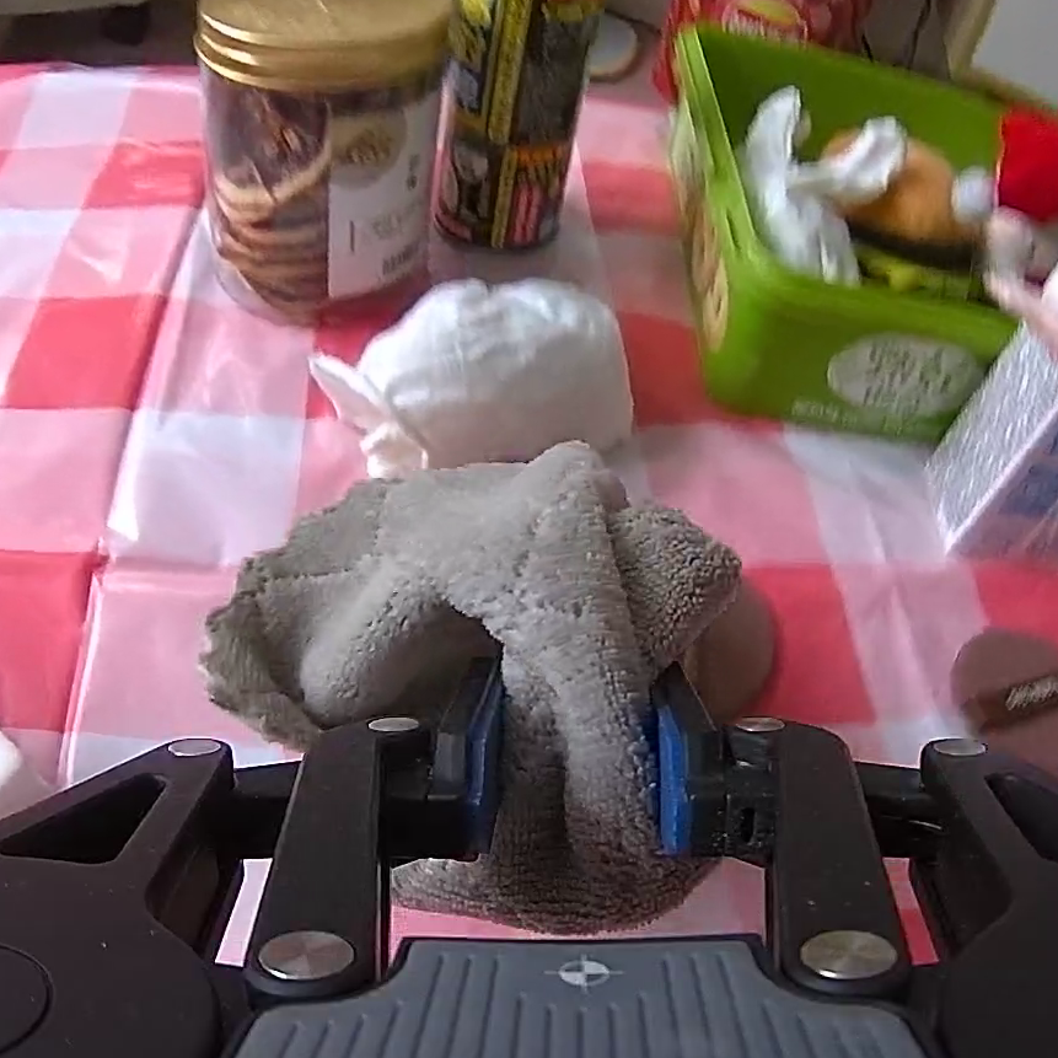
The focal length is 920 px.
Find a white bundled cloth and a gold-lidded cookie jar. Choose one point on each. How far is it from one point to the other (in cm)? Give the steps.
White bundled cloth: at (500, 381), depth ≈ 25.4 cm
Gold-lidded cookie jar: at (322, 135), depth ≈ 25.4 cm
Offset across the image ≈ 9.3 cm
Depth offset = 25.4 - 25.4 = 0.0 cm
Distance = √(offset across the image² + depth offset²) = √(9.3² + 0.0²) = 9.3 cm
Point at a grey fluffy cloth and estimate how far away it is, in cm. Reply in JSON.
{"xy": [513, 578], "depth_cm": 13.4}
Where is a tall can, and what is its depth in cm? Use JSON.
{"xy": [525, 74], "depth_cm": 29.3}
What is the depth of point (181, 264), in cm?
31.5
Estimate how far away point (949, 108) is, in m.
0.42
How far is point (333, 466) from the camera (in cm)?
27.1
